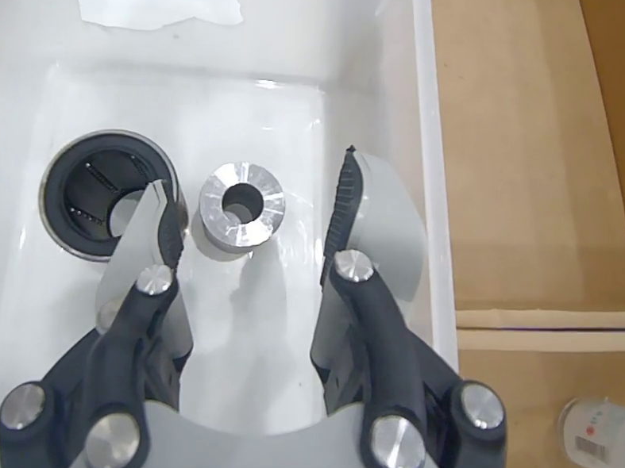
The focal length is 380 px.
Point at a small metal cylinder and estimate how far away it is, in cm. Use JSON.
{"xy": [241, 197], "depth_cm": 17.8}
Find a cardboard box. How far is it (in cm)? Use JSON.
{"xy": [615, 115], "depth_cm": 26.3}
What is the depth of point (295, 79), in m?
0.240
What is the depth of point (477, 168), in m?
0.244
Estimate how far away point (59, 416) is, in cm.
6.8
